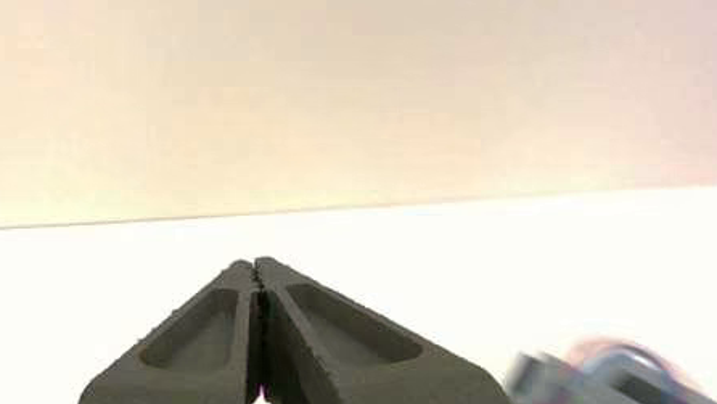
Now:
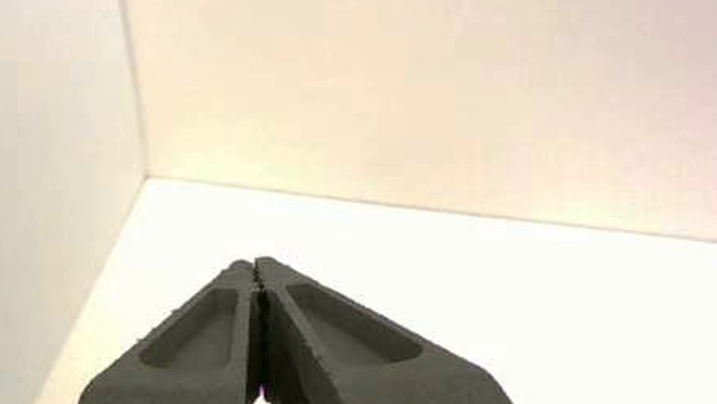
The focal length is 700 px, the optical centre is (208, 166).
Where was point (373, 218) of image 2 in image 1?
[68, 240]
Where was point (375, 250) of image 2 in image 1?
[71, 272]
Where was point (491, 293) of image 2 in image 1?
[182, 292]
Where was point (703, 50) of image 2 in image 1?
[313, 47]
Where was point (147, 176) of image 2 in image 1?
out of view
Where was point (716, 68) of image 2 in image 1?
[326, 61]
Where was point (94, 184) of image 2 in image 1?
out of view
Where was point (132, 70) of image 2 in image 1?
out of view
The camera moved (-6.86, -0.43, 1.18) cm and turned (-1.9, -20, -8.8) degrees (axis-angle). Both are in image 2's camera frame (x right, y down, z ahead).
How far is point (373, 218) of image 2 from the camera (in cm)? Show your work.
Match in image 1: (68, 240)
Lens distortion: small
With the camera's turn undone = (68, 240) rotated by (1.9, 20, 8.8) degrees = (306, 213)
Parallax in x = 306 - 373 = -67 px
Pixels from centre = 306 - 208 = 98 px
Depth = (focal length · move right - pixels from centre · move ahead) / parallax = (700 · (-6.86) - 98 · 1.18) / (-67) = (-4802 - 115.64) / (-67) = -4917.64 / (-67) = 73.4 cm
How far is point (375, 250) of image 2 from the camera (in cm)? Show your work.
Match in image 1: (71, 272)
Lens distortion: small
With the camera's turn undone = (71, 272) rotated by (1.9, 20, 8.8) degrees = (304, 244)
Parallax in x = 304 - 375 = -71 px
Pixels from centre = 304 - 208 = 96 px
Depth = (focal length · move right - pixels from centre · move ahead) / parallax = (700 · (-6.86) - 96 · 1.18) / (-71) = (-4802 - 113.28) / (-71) = -4915.28 / (-71) = 69.2 cm
